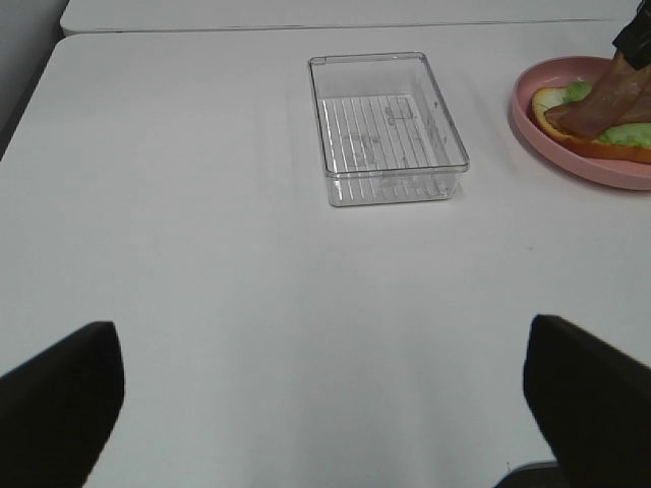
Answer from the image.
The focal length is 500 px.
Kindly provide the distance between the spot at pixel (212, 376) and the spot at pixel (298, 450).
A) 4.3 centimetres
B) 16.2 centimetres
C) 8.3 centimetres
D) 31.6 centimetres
C

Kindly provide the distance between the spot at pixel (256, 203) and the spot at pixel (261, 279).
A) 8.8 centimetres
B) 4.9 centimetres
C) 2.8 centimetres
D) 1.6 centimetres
A

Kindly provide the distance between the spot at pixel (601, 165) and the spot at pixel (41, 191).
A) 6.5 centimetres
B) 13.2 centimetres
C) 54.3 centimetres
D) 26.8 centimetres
C

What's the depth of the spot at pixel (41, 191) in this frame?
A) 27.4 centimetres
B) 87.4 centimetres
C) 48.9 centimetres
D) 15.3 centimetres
C

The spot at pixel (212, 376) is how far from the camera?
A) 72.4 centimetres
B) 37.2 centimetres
B

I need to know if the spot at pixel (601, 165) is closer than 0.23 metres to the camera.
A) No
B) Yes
A

